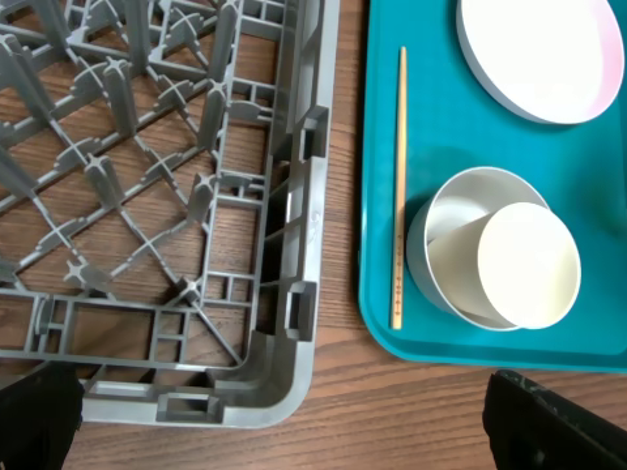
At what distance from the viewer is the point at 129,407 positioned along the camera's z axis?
0.175 meters

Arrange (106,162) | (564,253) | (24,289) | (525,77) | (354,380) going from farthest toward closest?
(525,77), (354,380), (564,253), (24,289), (106,162)

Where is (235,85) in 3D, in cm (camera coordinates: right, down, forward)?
(-5.8, -11.0, 30.9)

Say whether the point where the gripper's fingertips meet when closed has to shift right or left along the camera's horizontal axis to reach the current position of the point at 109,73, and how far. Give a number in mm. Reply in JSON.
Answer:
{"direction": "left", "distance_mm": 94}

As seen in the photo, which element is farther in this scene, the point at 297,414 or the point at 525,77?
the point at 525,77

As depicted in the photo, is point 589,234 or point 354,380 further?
point 589,234

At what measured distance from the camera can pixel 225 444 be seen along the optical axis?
27.5 cm

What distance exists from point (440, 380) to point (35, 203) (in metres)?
0.315

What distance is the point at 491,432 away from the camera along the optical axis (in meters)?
0.096

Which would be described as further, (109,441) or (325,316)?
(325,316)

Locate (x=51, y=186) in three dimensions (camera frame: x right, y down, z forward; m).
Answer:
(-0.172, -0.032, 0.266)

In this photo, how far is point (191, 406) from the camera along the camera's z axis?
19.8 cm

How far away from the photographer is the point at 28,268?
25.2 centimetres

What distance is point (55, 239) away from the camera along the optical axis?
25.5 cm

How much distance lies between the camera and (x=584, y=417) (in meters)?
0.073

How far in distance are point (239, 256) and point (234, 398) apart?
4.51 inches

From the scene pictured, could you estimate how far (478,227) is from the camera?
27.3 cm

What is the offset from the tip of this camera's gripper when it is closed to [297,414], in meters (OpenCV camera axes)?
(-0.004, 0.091, 0.200)

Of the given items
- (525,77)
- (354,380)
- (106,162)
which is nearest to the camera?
(106,162)

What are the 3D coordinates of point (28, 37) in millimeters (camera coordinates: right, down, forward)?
(-189, -131, 266)

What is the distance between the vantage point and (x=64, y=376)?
86 mm

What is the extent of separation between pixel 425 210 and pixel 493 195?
0.221ft

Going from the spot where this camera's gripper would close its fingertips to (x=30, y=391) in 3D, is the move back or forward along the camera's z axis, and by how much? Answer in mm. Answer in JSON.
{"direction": "back", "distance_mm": 21}

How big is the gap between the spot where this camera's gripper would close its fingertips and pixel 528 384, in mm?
51

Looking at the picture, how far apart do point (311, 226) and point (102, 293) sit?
14.4cm

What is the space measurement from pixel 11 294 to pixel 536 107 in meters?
0.445

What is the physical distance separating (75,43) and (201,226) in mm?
149
